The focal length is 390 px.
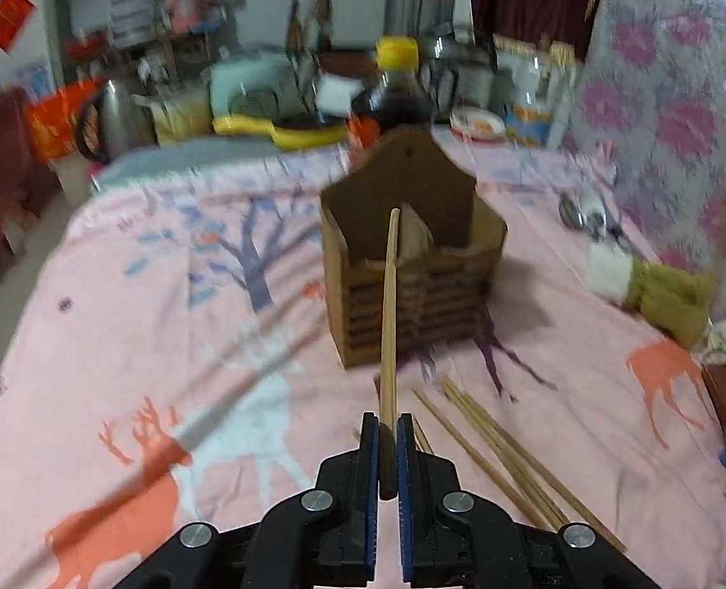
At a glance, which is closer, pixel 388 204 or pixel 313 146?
pixel 388 204

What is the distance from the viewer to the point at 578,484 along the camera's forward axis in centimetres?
26.8

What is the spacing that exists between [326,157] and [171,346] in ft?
1.408

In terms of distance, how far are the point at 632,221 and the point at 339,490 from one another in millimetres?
779

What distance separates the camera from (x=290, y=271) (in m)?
0.449

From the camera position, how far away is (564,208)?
573 millimetres

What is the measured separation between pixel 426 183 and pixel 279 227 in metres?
0.255

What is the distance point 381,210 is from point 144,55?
81.01 inches

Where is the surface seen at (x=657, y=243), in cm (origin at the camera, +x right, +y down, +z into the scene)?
(54.5, -10.8, 57.1)

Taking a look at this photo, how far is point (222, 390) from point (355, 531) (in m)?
0.286

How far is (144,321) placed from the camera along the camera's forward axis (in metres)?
0.387

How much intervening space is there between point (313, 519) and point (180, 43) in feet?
7.325

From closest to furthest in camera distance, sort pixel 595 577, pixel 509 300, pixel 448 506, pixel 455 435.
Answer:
pixel 595 577
pixel 448 506
pixel 455 435
pixel 509 300

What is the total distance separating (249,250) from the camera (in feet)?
1.569

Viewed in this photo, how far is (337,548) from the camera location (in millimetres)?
63

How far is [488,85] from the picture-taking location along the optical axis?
0.890 m

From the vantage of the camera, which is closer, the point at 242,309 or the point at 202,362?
the point at 202,362

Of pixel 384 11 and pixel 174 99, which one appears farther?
pixel 384 11

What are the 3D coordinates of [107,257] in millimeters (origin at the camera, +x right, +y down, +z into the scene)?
(-364, -60, 468)

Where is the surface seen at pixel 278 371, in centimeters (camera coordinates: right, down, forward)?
(-7.8, 6.9, 34.8)

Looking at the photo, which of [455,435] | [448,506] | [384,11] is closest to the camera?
[448,506]

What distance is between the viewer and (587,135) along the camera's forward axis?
27.30 inches

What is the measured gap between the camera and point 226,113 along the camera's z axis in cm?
79.2
